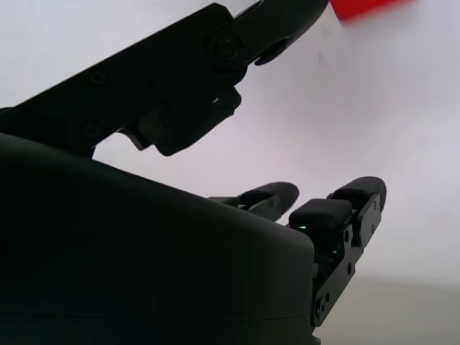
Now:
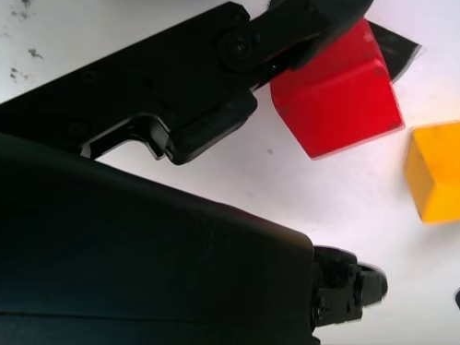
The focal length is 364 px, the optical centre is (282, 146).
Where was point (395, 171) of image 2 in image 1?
out of view
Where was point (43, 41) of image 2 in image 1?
hidden
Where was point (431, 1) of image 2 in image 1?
out of view
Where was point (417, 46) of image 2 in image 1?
out of view
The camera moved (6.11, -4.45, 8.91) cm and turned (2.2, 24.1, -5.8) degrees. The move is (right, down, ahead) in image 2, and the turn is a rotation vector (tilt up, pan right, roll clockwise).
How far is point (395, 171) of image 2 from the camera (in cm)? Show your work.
Same point in image 1: out of view, so can't triangulate
Depth by eye ≈ 28.3 cm
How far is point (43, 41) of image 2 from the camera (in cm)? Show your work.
Same point in image 1: hidden, so can't triangulate
Depth by eye ≈ 17.5 cm
